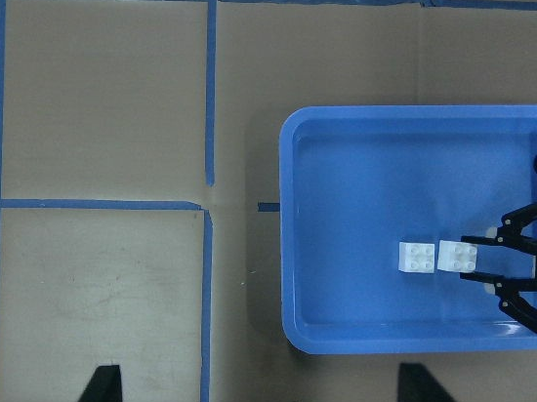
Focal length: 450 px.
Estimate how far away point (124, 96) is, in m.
0.526
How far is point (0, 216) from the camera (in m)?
0.522
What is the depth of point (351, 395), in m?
0.516
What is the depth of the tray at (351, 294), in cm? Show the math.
Real span ≈ 26.6 cm
Opposite edges: (407, 107), (409, 352)
Apparent span = √((409 - 407)² + (352 - 107)²) = 245 px
Depth = focal length · real span / apparent span = 450 · 26.6 / 245 = 48.9 cm
